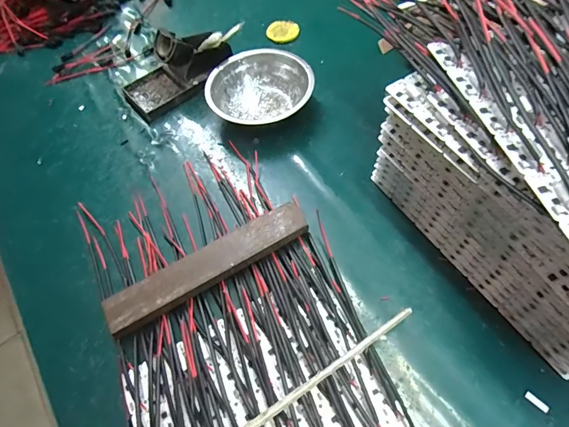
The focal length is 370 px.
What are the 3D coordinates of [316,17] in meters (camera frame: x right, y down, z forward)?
(0.047, -0.291, 0.549)

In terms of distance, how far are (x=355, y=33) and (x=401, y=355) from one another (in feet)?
1.367

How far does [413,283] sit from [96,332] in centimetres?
29.6

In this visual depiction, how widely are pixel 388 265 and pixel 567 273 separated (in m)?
0.143

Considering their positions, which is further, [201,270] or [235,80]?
[235,80]

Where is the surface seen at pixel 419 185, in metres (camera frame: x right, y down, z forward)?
(0.125, -0.026, 0.340)

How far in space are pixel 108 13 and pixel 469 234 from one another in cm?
62.0

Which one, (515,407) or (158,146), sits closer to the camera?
(515,407)

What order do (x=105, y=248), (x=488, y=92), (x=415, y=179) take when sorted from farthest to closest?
(x=105, y=248) → (x=415, y=179) → (x=488, y=92)

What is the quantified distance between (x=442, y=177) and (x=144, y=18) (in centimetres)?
53.3

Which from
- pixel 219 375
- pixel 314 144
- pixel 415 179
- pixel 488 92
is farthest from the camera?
pixel 314 144

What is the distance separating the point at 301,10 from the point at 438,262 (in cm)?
43.7

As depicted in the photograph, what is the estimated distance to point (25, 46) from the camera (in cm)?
55.5

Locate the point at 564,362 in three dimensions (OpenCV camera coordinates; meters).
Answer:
(0.221, 0.117, 0.291)

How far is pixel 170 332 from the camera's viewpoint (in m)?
0.328

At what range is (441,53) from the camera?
11.61 inches

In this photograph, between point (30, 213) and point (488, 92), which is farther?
point (30, 213)

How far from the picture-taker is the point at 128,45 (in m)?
0.551

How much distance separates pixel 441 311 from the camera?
33.1cm

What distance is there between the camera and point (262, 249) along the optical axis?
1.147ft

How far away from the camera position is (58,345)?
1.088 feet

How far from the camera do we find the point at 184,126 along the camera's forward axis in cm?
46.0

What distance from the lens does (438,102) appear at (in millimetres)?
286
